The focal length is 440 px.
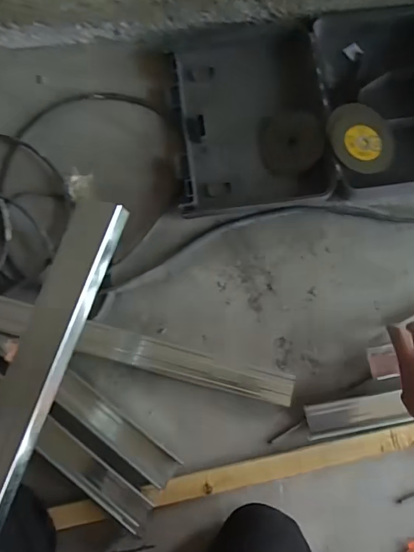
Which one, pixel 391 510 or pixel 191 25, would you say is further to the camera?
pixel 191 25

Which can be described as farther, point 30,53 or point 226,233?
point 30,53

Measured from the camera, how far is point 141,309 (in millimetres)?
693

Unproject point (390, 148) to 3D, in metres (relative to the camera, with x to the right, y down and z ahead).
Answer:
(0.288, -0.198, 0.701)

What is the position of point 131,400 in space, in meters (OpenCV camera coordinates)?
(-0.114, 0.190, 0.659)

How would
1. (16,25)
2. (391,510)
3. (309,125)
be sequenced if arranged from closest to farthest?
(391,510) < (309,125) < (16,25)

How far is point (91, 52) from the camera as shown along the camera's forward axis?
789 mm

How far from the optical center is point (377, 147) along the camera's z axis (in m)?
0.70

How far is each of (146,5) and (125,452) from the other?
71.2 cm

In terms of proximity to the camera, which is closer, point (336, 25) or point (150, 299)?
point (150, 299)

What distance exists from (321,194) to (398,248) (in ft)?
0.52

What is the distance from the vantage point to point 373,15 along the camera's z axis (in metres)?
0.80

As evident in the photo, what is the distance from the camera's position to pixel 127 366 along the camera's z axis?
2.196 feet

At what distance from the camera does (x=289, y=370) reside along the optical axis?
672 millimetres

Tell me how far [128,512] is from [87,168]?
55.3 centimetres

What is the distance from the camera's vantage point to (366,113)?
28.29 inches

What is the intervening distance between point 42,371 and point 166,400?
1.000ft

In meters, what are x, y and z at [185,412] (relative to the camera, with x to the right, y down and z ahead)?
(-0.033, 0.210, 0.662)

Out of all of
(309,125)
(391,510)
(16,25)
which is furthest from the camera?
(16,25)

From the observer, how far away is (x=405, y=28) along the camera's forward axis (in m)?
0.77

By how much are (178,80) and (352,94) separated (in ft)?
0.99

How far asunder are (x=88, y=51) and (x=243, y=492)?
76.4cm

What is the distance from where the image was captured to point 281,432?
2.085 ft
